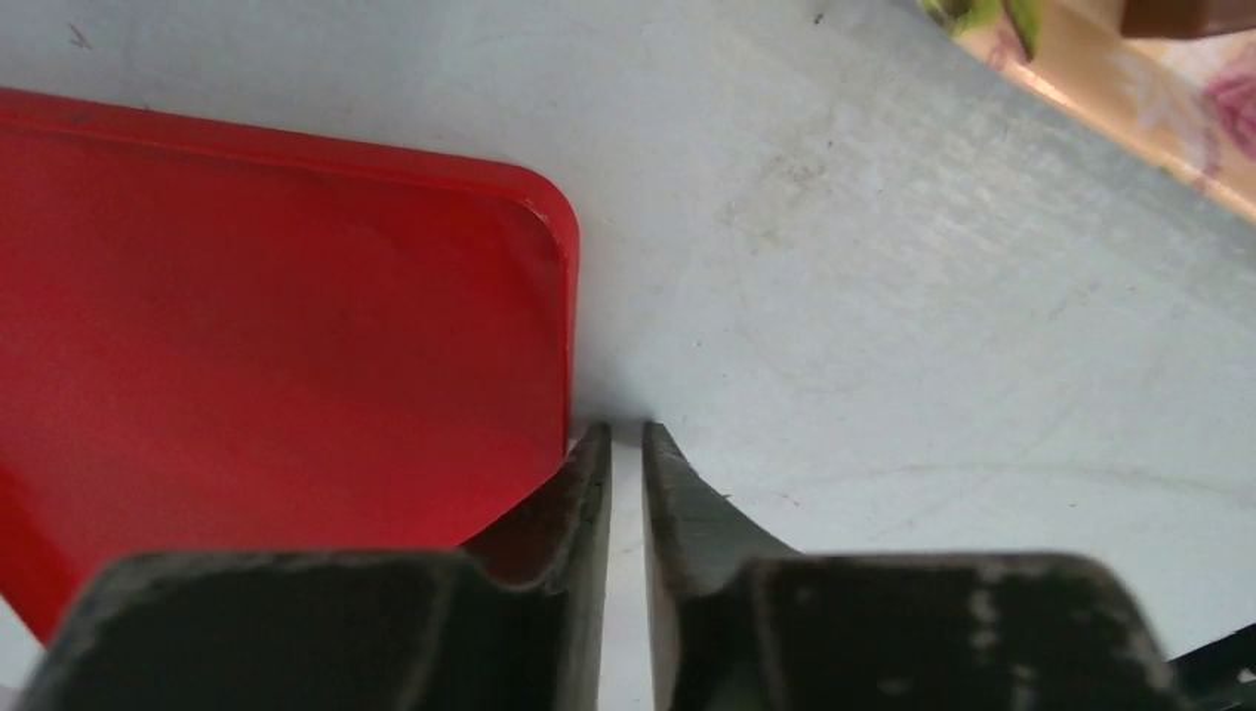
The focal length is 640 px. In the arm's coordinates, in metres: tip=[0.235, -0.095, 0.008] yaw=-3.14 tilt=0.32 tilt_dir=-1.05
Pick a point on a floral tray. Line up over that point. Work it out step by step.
Floral tray: at (1161, 92)
Where the gripper would land: (623, 428)
Gap right in the picture ≈ 0.077 m
Gap up in the picture ≈ 0.081 m
Picture right, in the arm's axes = (cos(yaw), sin(yaw)) = (cos(-3.14), sin(-3.14)) = (-1.000, -0.002)
Picture up, in the arm's axes = (-sin(yaw), cos(yaw)) = (0.002, -1.000)
Move = gap right * picture right + gap up * picture up = 0.077 * (-1.000, -0.002) + 0.081 * (0.002, -1.000) = (-0.077, -0.081) m
New position = tip + move = (0.235, -0.095) + (-0.077, -0.081) = (0.158, -0.176) m
Length of the move = sqrt((-0.077)^2 + (-0.081)^2) = 0.112 m
Lined up to begin with (within 0.02 m)? 0.112 >= 0.02, so no
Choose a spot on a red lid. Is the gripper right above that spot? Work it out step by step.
Red lid: at (289, 296)
Where the gripper would land: (623, 428)
Gap right in the picture ≈ -0.073 m
Gap up in the picture ≈ 0.032 m
Picture right, in the arm's axes = (cos(yaw), sin(yaw)) = (cos(-3.14), sin(-3.14)) = (-1.000, -0.002)
Picture up, in the arm's axes = (-sin(yaw), cos(yaw)) = (0.002, -1.000)
Move = gap right * picture right + gap up * picture up = -0.073 * (-1.000, -0.002) + 0.032 * (0.002, -1.000) = (0.073, -0.032) m
New position = tip + move = (0.235, -0.095) + (0.073, -0.032) = (0.308, -0.127) m
Length of the move = sqrt(0.073^2 + (-0.032)^2) = 0.080 m
Lined up (within 0.02 m)? 0.080 >= 0.02, so no
